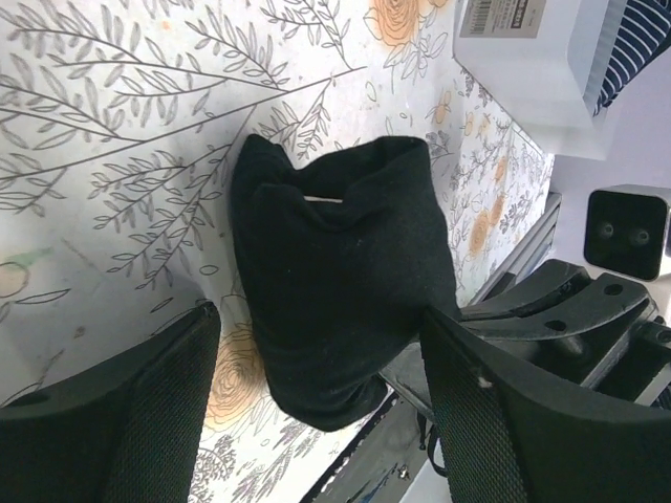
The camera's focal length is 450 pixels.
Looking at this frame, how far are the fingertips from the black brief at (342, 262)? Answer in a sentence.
The distance from the fingertips to the black brief at (342, 262) is 3.2 cm.
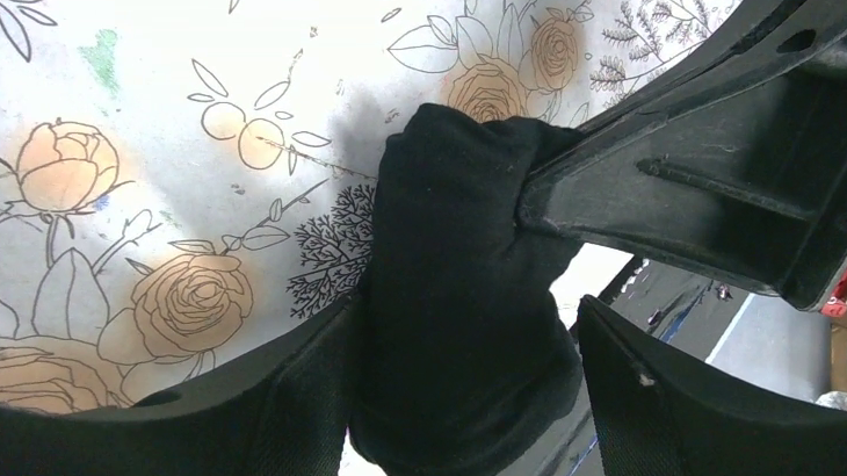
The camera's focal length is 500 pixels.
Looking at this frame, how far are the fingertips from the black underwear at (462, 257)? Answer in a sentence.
The distance from the fingertips to the black underwear at (462, 257) is 2.8 cm.
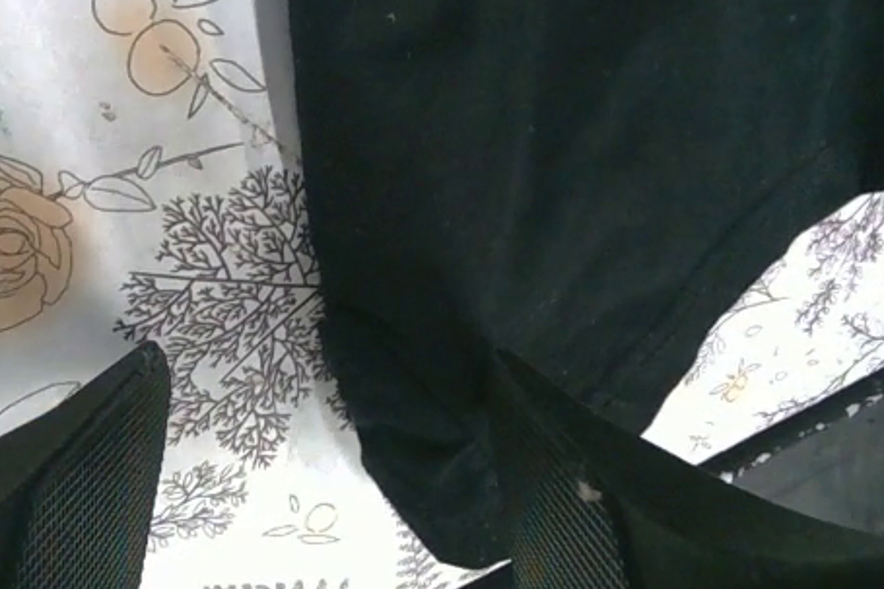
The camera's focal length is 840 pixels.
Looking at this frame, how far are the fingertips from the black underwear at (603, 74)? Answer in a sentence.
The distance from the fingertips to the black underwear at (603, 74) is 8.3 cm.
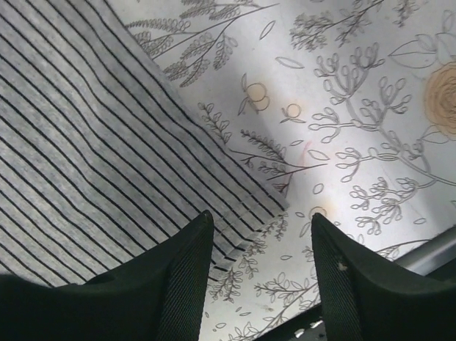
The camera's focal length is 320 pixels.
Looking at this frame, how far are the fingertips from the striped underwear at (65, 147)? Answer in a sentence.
The distance from the fingertips to the striped underwear at (65, 147) is 9.9 cm.
